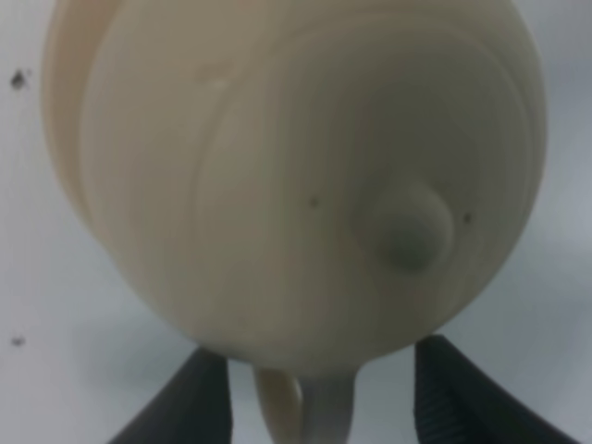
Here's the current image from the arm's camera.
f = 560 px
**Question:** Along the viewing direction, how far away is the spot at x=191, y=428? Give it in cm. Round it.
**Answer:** Estimated at 8 centimetres.

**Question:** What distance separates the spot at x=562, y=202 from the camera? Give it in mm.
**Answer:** About 184 millimetres.

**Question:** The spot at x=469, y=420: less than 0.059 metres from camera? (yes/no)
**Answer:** No.

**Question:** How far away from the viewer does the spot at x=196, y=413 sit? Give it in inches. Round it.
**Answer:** Approximately 3 inches.

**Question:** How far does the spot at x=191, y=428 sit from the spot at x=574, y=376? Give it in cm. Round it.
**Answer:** approx 18 centimetres

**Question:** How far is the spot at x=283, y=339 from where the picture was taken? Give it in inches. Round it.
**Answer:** 4 inches or so.

